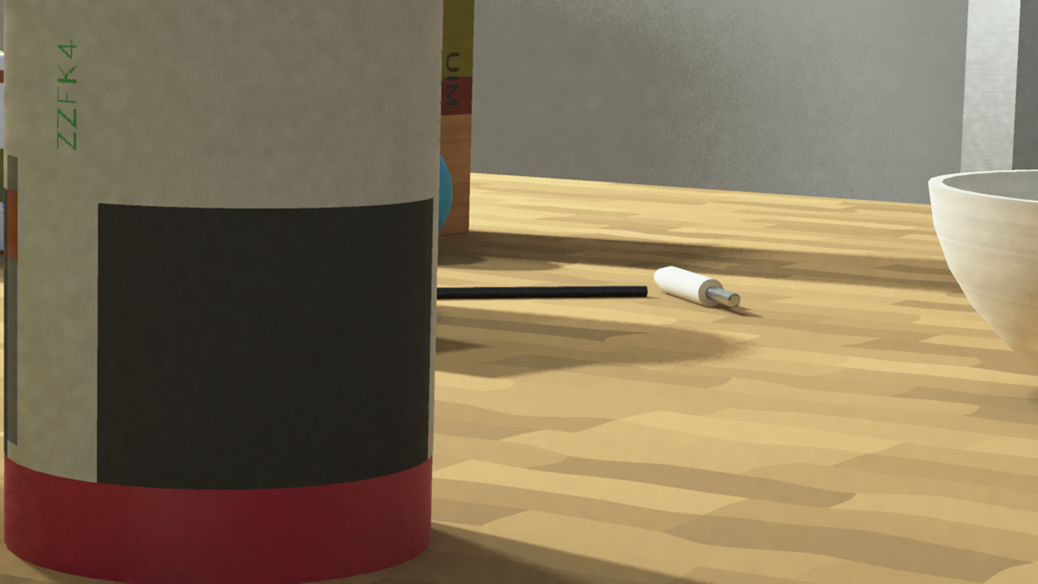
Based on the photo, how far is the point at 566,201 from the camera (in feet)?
3.54

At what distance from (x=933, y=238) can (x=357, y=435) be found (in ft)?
1.98

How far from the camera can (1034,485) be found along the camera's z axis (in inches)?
18.59

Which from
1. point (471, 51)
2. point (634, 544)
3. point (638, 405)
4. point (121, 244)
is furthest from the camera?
point (471, 51)

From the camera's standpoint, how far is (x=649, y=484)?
463mm

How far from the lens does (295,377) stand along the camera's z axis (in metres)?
0.38

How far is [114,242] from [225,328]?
0.069ft

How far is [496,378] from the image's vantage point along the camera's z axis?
1.918 ft

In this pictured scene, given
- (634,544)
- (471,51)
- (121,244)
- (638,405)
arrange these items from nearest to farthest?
(121,244) → (634,544) → (638,405) → (471,51)

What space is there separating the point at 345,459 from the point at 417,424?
1.8 centimetres

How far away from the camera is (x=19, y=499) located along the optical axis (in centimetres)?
39.0

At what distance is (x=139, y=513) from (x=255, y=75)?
6.9 cm

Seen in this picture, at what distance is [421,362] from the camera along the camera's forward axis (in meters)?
0.40

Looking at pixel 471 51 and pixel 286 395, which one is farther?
pixel 471 51

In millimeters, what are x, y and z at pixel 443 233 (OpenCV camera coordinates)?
(-28, -22, 912)

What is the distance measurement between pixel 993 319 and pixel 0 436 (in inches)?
8.74

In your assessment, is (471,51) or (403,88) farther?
(471,51)

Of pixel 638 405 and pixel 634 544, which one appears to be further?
pixel 638 405

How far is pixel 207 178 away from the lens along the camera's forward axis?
1.207 feet

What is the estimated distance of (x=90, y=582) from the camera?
37.7 cm

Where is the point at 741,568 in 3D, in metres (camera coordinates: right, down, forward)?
(0.036, 0.044, 0.397)

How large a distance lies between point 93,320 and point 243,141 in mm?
36

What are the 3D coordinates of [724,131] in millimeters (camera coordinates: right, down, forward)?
(270, -212, 3271)
